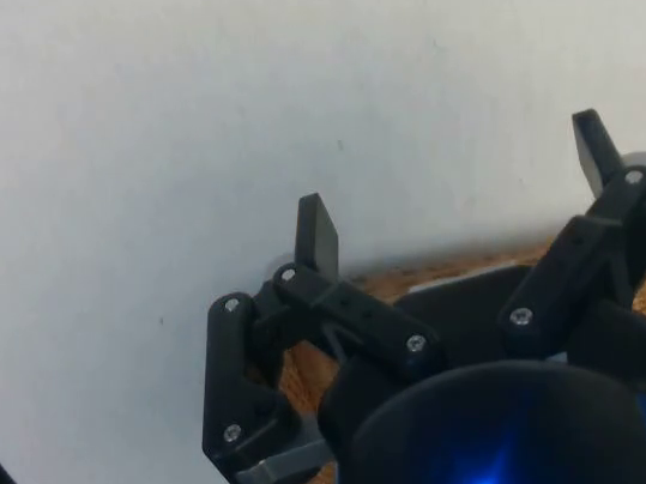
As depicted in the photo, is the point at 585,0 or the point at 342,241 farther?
the point at 342,241

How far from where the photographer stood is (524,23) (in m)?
0.36

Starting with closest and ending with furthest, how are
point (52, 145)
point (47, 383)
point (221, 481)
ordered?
point (52, 145), point (47, 383), point (221, 481)

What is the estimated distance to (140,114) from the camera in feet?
1.32

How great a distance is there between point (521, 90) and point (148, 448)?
1.188 feet

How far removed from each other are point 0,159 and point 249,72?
0.15 metres

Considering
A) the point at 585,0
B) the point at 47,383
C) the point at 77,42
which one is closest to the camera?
the point at 585,0

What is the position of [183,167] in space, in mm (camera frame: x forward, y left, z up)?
(416, 78, 42)

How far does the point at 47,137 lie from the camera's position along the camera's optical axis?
1.354 feet

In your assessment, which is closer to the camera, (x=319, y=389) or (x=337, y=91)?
(x=337, y=91)

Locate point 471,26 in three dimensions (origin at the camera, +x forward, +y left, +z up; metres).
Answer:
(0.366, -0.074, 0.107)

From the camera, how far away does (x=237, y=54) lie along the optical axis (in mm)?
381

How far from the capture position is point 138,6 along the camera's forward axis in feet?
1.22

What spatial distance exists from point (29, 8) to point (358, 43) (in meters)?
0.17

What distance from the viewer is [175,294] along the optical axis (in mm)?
462

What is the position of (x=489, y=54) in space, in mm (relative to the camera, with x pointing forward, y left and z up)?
(372, -85, 95)

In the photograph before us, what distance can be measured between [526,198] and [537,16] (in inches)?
3.95

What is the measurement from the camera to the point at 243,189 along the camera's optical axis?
0.42m

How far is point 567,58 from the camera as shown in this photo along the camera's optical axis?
0.37 metres

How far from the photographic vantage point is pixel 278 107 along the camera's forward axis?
39.4 centimetres

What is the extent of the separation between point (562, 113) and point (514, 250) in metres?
0.09

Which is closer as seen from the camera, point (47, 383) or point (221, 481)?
point (47, 383)

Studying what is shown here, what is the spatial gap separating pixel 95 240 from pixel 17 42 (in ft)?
0.39
